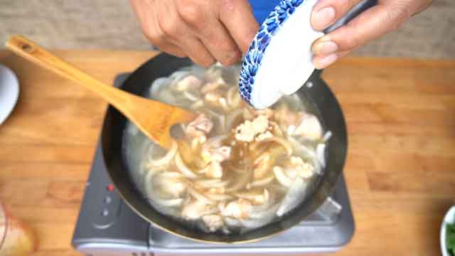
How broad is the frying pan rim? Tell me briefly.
About 250mm.
